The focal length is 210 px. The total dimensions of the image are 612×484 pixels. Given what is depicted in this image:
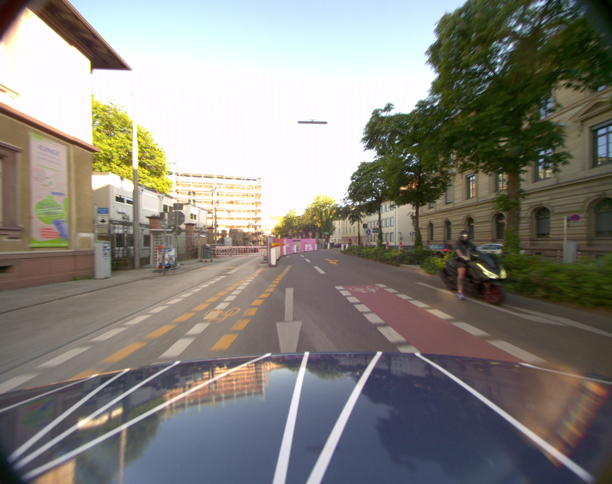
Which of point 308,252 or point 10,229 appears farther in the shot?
point 308,252

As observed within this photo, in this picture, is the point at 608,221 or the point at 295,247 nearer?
the point at 608,221

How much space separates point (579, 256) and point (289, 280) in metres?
17.4

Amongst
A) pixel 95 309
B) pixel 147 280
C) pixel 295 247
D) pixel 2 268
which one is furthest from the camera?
pixel 295 247

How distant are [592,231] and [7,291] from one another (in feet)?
97.3

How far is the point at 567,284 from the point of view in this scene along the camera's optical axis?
4.92 meters

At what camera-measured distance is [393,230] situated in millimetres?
47374

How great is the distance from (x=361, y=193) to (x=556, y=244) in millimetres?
14840

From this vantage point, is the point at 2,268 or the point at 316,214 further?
the point at 316,214

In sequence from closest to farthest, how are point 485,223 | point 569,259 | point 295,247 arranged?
point 569,259 < point 485,223 < point 295,247

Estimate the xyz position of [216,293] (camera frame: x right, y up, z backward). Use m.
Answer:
(-3.09, -1.67, -7.32)

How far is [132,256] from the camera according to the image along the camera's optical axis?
13.9 m

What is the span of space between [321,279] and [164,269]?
30.1 ft

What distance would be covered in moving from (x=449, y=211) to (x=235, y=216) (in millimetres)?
46305

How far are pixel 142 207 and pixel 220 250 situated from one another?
310 inches

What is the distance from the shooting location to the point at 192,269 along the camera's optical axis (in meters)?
13.6

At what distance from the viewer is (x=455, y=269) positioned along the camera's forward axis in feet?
19.1

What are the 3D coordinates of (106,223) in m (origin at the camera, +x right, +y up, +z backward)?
(-8.50, 0.90, -9.11)

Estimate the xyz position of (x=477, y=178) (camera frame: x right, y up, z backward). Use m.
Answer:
(18.31, 7.04, -23.05)

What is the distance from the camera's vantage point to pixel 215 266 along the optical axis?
1560cm

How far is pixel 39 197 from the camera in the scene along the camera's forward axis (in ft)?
25.4

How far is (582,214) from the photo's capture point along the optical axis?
14636 millimetres

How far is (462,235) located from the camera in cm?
2514
